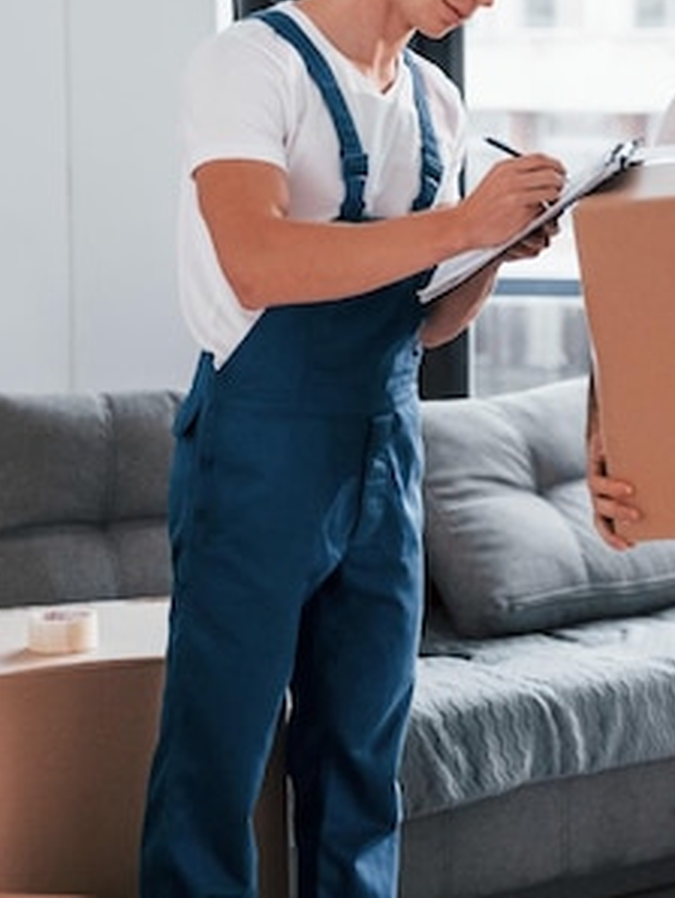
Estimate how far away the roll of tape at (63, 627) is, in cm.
258.4
